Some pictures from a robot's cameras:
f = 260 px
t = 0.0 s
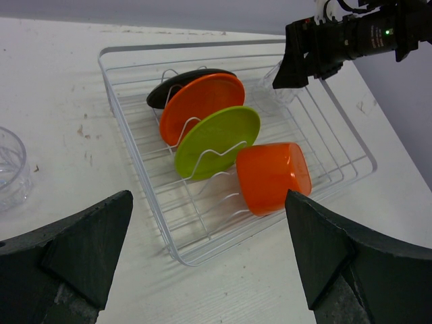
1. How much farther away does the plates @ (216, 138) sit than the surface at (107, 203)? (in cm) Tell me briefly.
by 26.1cm
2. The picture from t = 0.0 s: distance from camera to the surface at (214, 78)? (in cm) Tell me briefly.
That's 36.6cm.
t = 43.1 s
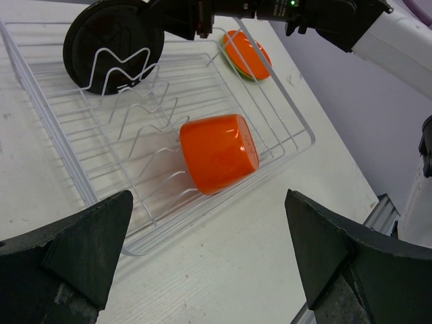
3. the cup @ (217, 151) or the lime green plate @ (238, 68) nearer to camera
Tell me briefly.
The cup sits closer.
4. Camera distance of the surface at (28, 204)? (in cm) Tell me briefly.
30.0cm, roughly.
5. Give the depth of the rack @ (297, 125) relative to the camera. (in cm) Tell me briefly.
I'd say 70.5cm.
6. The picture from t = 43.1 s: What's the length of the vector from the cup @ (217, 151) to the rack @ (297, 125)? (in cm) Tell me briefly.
Straight line: 43.3cm.
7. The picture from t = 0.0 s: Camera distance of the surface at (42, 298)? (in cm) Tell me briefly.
That's 7.7cm.
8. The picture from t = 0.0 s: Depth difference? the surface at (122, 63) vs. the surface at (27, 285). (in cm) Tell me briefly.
About 41.6cm further away.
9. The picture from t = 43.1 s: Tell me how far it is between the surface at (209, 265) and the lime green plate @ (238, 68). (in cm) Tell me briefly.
Around 45.7cm, point to point.
